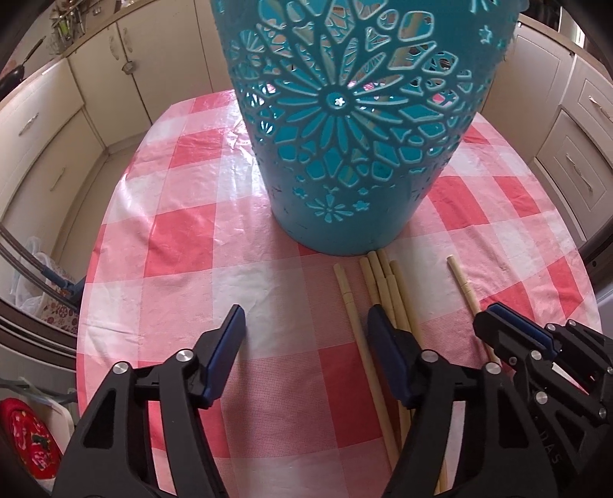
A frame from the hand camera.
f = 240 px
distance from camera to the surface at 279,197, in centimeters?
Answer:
I'd estimate 11.8 cm.
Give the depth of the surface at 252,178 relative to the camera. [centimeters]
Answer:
Depth: 17.9 cm.
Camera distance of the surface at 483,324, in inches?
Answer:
Looks like 4.1 in.
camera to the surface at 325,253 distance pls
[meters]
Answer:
The surface at 325,253 sits about 0.144 m away.
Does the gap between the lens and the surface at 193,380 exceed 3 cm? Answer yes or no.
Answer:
yes
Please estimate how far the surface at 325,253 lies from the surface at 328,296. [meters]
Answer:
About 0.027 m apart.
